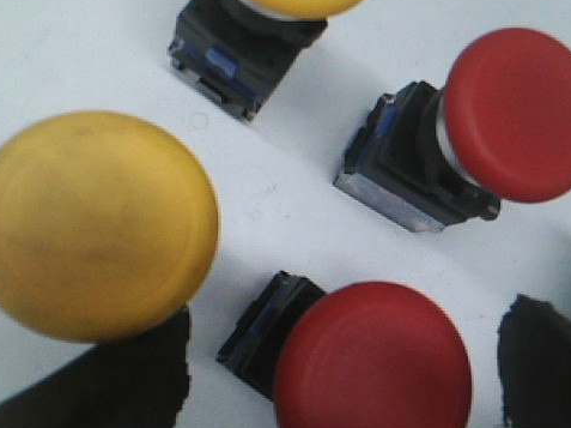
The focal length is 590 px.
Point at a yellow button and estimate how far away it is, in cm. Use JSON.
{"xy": [93, 208], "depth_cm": 9.5}
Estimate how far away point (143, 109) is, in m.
0.172
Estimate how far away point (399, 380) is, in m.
0.107
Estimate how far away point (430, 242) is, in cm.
19.7
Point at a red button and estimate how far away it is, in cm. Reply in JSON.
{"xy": [522, 108], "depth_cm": 12.5}
